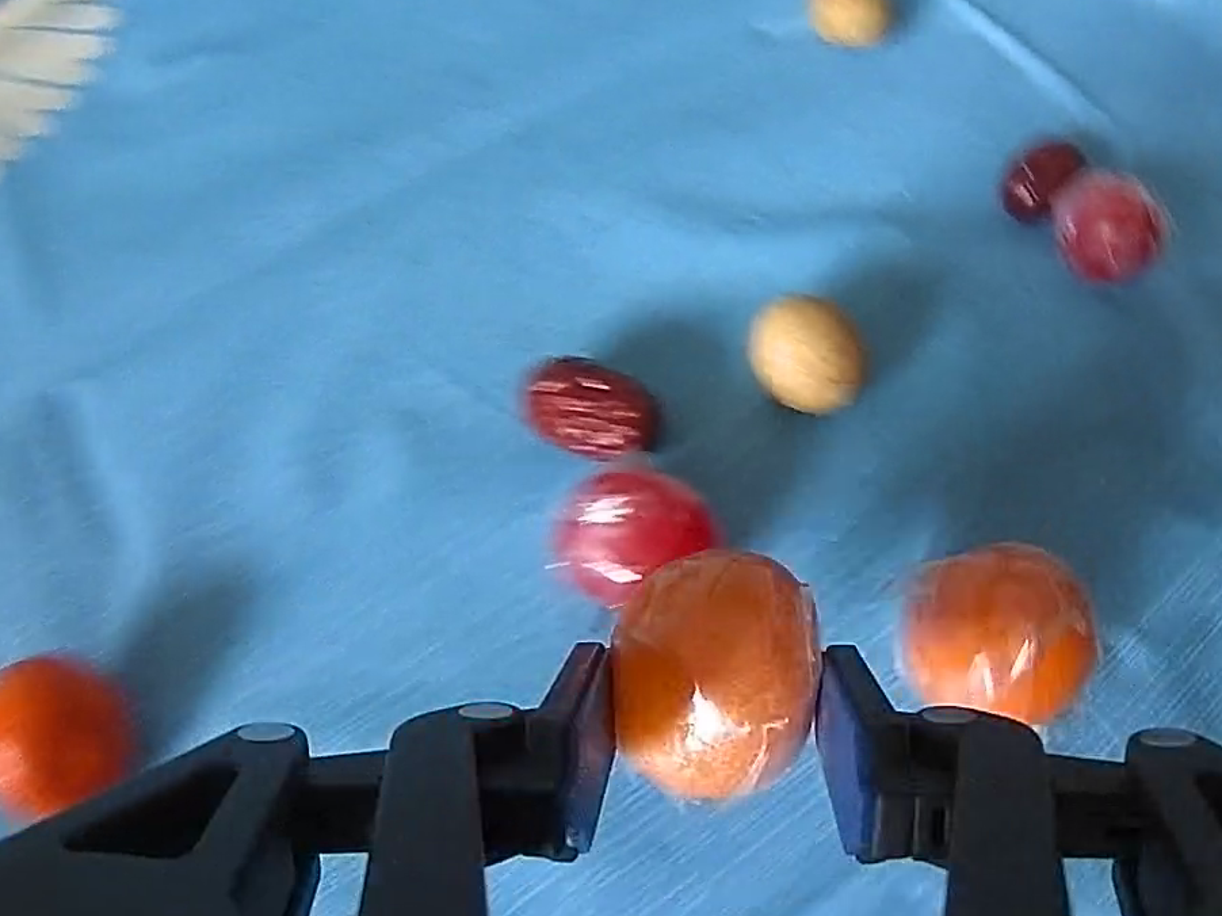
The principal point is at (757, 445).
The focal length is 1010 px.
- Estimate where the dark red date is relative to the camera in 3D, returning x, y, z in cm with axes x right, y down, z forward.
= [-2.9, -0.4, 22.6]
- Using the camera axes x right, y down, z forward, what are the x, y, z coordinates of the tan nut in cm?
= [1.9, -1.6, 23.0]
